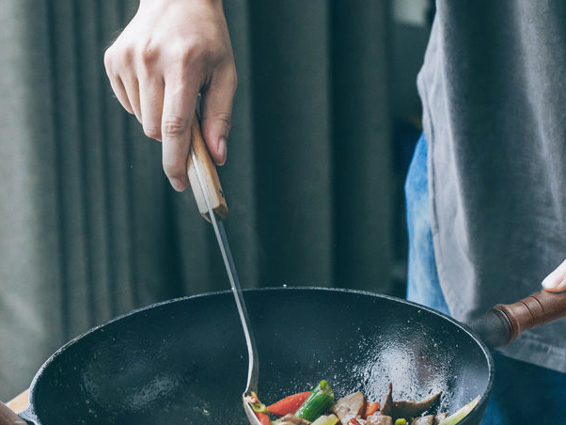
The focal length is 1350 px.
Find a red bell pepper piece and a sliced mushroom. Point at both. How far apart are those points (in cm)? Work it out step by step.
Red bell pepper piece: at (289, 403), depth: about 103.2 cm
Sliced mushroom: at (407, 405), depth: about 96.5 cm
Gap across the image: about 8.4 cm
Depth gap = 103.2 - 96.5 = 6.7 cm
Total distance = sqrt(gap across the image^2 + depth gap^2) = sqrt(8.4^2 + 6.7^2) = 10.7 cm
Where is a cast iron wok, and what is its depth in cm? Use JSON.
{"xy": [189, 408], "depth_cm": 103.3}
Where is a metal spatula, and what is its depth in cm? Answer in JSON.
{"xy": [217, 214], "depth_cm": 98.1}
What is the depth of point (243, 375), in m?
1.058
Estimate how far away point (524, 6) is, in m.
1.167
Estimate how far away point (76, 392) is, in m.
0.950
